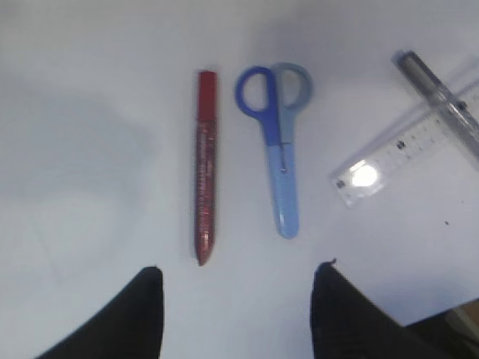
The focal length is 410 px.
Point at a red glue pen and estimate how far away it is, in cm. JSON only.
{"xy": [206, 167], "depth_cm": 27.3}
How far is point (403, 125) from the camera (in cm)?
30.2
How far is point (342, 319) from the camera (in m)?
0.092
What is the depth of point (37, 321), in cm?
27.6
